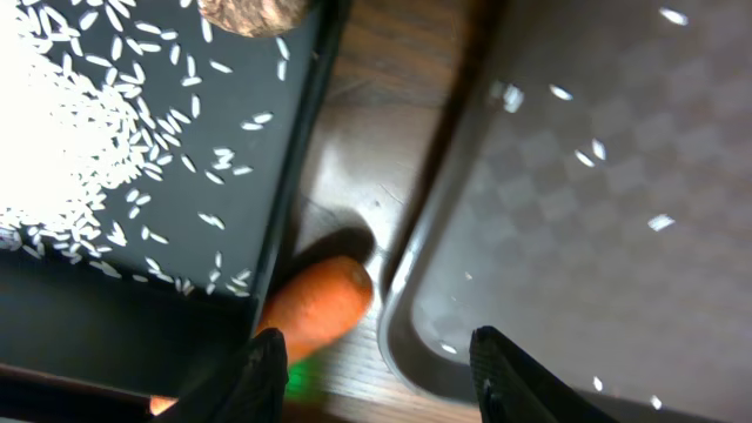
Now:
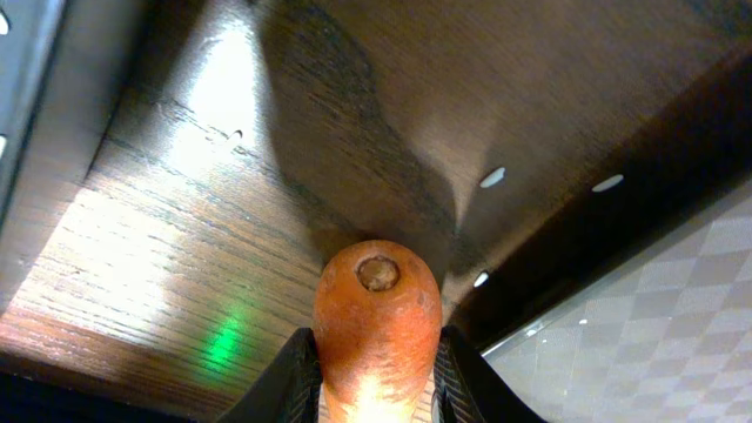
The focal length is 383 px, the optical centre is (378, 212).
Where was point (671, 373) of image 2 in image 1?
[598, 314]
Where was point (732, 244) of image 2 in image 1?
[547, 209]
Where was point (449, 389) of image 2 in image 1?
on the gripper
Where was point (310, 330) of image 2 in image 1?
on the gripper
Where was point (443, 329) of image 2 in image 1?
on the gripper
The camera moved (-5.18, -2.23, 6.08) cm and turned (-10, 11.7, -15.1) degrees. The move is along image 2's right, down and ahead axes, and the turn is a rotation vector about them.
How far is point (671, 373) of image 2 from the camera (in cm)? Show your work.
Match in image 1: (598, 314)
Lens distortion: small
Corrected for the turn = (598, 314) rotated by (10, -11.7, 15.1) degrees = (477, 278)
Shift in x = 477 - 671 = -194 px
Pixels from centre = 477 - 378 = 99 px
Depth = (focal length · move right - pixels from centre · move ahead) / shift = (383 · (-5.18) - 99 · 6.08) / (-194) = (-1983.94 - 601.92) / (-194) = -2585.86 / (-194) = 13.3 cm
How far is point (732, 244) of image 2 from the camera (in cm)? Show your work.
Match in image 1: (547, 209)
Lens distortion: small
Corrected for the turn = (547, 209) rotated by (10, -11.7, 15.1) degrees = (466, 176)
Shift in x = 466 - 732 = -266 px
Pixels from centre = 466 - 378 = 88 px
Depth = (focal length · move right - pixels from centre · move ahead) / shift = (383 · (-5.18) - 88 · 6.08) / (-266) = (-1983.94 - 535.04) / (-266) = -2518.98 / (-266) = 9.5 cm
